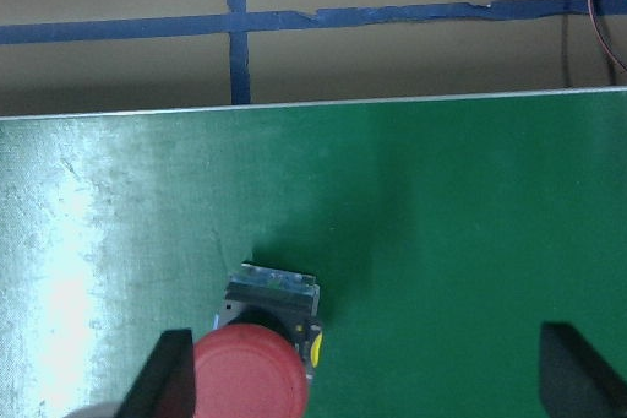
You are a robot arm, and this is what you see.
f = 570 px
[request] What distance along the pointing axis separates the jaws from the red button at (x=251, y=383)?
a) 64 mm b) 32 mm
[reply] b) 32 mm
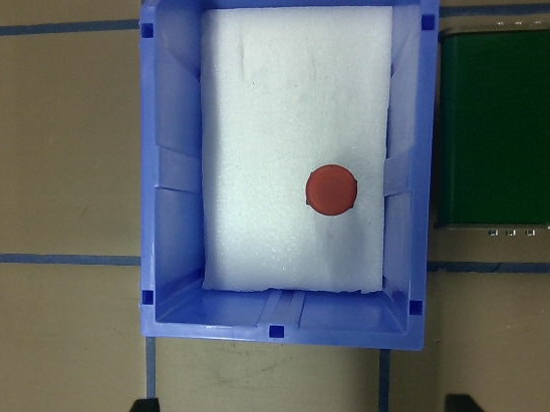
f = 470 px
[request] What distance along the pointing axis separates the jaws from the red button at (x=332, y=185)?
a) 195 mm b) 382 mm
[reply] a) 195 mm
